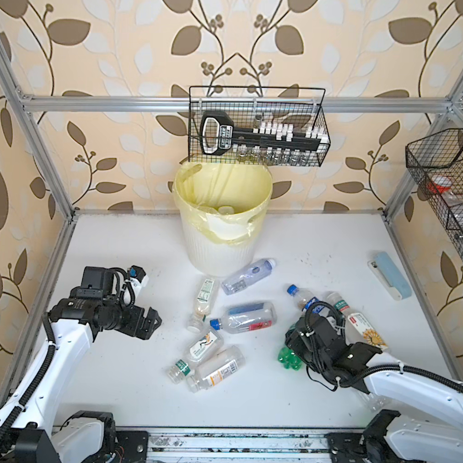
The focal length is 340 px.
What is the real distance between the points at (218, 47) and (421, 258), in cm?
93.4
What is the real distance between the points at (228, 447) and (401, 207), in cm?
97.8
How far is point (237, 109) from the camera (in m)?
0.926
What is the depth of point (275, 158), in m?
0.890
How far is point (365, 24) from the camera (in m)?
0.797
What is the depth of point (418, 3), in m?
0.766
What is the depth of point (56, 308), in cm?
57.6
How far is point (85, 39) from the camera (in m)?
0.826
